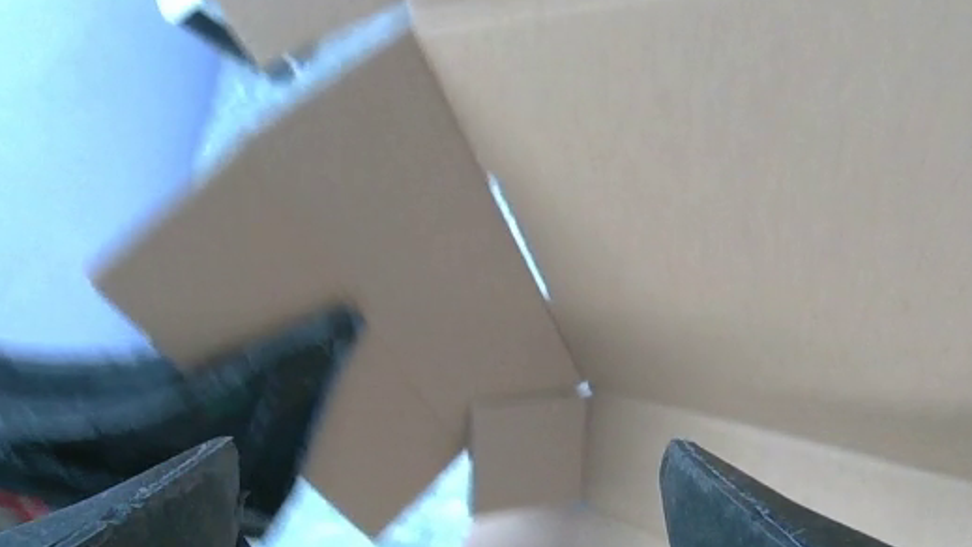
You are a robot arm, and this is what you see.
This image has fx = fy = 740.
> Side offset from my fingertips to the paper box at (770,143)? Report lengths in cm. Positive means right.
7.9
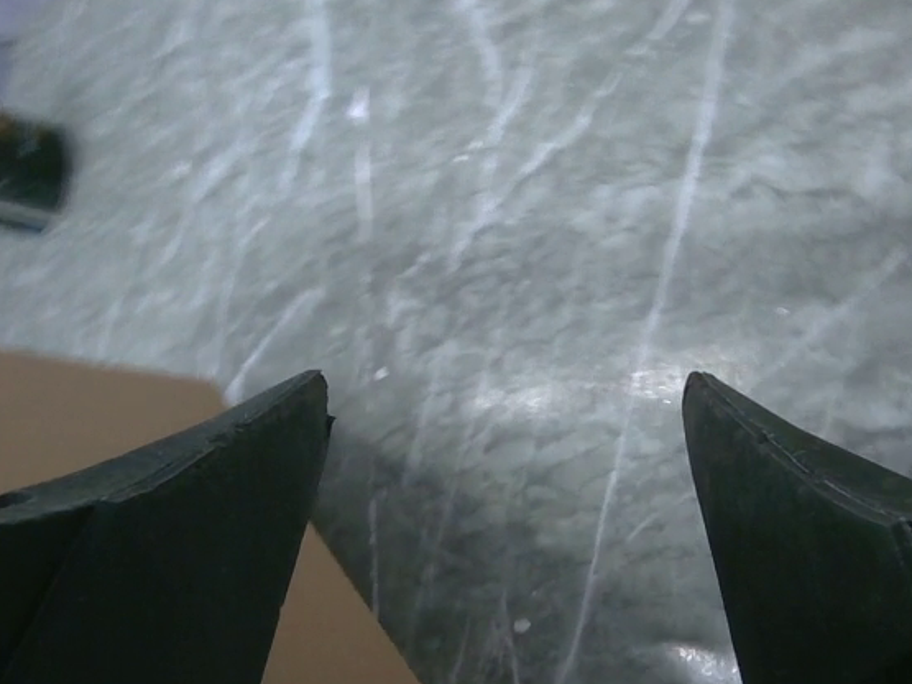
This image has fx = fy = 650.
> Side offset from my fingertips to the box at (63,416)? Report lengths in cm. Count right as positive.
-18.3
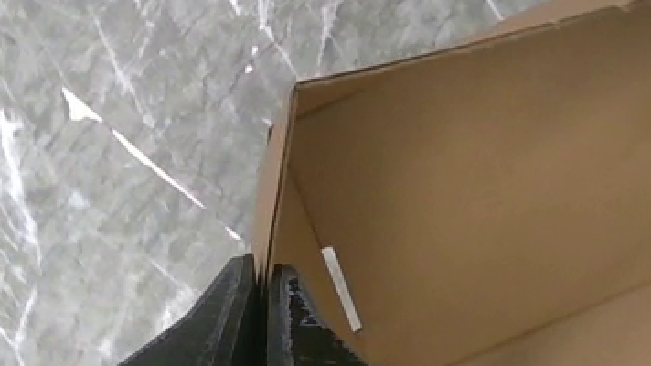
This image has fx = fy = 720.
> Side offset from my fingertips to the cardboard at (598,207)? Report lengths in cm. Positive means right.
12.2
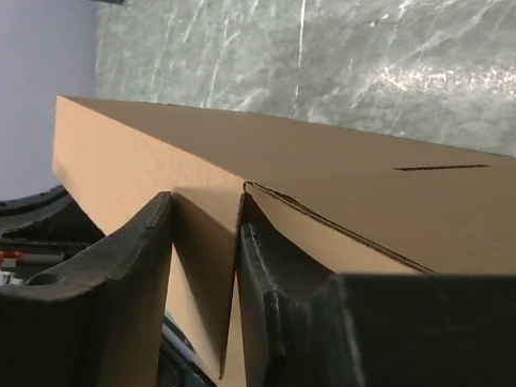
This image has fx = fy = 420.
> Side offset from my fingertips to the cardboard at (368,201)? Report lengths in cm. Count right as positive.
4.6
